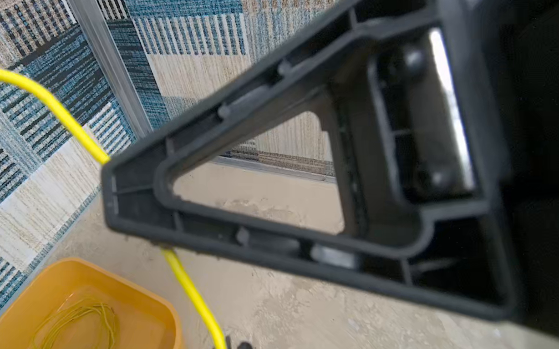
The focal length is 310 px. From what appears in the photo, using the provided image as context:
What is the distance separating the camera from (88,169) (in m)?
0.571

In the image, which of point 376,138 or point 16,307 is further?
point 16,307

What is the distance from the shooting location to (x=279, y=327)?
386 mm

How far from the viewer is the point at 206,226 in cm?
6.6

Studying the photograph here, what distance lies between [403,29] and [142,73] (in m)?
0.629

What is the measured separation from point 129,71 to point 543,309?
677mm

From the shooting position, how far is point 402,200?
0.064 meters

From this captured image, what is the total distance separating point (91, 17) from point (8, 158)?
10.64 inches

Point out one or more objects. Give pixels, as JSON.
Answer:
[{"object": "held cable", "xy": [194, 300]}]

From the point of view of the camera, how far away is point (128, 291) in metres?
0.373

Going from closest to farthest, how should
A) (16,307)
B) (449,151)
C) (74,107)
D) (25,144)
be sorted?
(449,151)
(16,307)
(25,144)
(74,107)

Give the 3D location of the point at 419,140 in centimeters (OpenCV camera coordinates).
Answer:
(2.7, -0.6, 6.6)

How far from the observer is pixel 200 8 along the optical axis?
464 mm

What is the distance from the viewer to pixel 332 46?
0.065 m

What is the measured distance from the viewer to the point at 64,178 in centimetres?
52.5

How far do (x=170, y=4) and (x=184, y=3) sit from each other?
0.086 ft

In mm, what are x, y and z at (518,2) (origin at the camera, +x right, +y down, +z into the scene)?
(43, -29, 65)

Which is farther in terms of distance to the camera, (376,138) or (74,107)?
(74,107)
